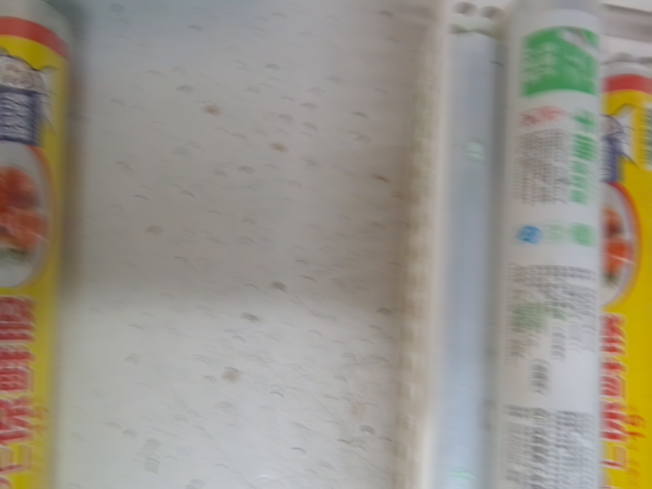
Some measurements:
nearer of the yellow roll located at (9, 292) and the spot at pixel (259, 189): yellow roll located at (9, 292)
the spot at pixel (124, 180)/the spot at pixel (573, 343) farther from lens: spot at pixel (124, 180)
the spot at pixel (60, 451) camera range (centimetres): 24
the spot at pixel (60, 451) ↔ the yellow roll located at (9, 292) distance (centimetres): 8
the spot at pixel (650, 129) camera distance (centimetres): 28
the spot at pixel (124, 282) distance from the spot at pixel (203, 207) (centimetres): 6
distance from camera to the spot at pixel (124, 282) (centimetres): 26
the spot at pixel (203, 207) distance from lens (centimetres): 28
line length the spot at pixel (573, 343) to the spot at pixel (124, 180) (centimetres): 25
